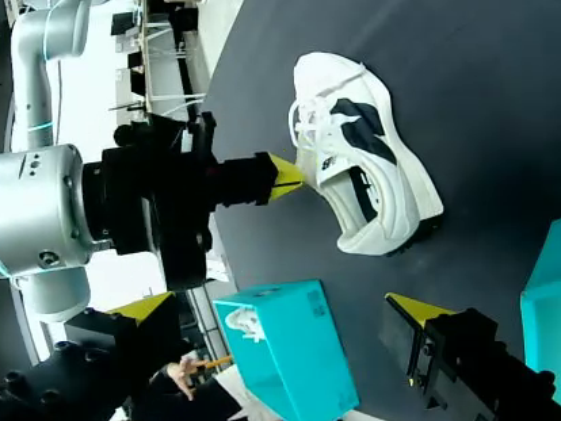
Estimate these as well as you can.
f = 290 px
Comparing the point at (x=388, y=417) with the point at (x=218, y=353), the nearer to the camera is the point at (x=388, y=417).
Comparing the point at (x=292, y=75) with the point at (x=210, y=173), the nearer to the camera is the point at (x=210, y=173).
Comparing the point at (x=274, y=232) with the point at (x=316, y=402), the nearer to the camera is the point at (x=316, y=402).
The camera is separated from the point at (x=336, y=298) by 19.8 inches.
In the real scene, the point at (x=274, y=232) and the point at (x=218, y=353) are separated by 114.5 inches, point to point.
